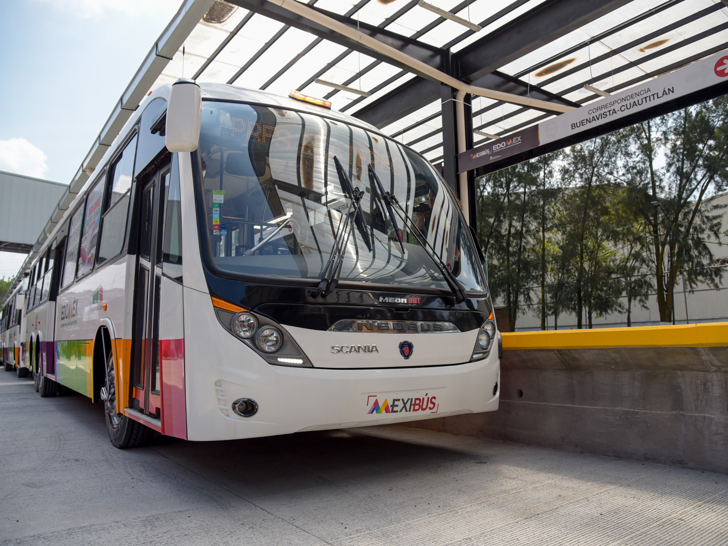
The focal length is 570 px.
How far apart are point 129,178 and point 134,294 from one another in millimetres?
1260

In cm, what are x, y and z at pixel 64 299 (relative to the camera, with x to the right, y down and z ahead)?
(-409, 36, 791)

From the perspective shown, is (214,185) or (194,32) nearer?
(214,185)

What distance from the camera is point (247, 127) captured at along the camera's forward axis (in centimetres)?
415

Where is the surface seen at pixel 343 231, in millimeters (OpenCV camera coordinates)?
(-145, -289, 3988)

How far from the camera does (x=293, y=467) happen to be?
440cm

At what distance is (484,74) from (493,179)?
30.7ft

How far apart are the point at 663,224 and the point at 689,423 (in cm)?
1772

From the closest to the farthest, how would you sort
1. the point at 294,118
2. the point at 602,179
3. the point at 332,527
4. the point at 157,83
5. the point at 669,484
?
the point at 332,527 < the point at 669,484 < the point at 294,118 < the point at 157,83 < the point at 602,179

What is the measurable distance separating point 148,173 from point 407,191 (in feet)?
7.25

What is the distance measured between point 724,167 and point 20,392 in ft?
68.7

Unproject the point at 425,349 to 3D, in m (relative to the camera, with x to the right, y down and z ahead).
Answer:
(0.43, 0.53, 3.97)

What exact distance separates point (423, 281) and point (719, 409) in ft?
7.10

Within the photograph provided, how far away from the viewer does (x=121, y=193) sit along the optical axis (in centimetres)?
566

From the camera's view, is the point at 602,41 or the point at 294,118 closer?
the point at 294,118

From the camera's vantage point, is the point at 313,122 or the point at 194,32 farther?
the point at 194,32

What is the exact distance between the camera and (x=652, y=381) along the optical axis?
13.7 ft

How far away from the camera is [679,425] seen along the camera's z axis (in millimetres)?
4001

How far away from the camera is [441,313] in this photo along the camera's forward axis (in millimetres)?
4127

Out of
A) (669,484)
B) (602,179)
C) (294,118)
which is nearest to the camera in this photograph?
(669,484)

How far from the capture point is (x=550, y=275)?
21029 mm

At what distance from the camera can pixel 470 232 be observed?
511 centimetres

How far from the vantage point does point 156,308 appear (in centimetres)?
421
